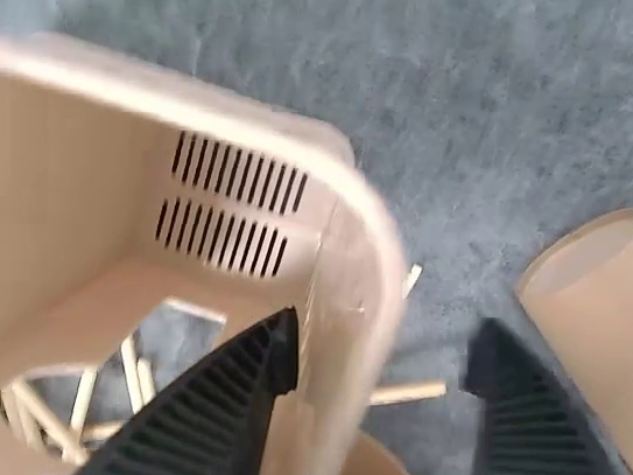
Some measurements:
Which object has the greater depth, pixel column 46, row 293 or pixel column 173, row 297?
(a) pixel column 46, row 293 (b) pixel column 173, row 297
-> b
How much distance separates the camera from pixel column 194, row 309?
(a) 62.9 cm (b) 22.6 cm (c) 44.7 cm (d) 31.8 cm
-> b
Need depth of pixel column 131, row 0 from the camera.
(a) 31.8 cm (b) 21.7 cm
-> b
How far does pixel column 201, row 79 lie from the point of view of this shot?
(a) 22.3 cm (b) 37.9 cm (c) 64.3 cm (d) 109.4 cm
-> a
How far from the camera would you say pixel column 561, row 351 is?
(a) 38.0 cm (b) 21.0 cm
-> b
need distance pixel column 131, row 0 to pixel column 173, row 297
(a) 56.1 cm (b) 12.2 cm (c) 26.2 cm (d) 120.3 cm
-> b
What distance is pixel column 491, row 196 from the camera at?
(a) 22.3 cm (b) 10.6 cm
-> a
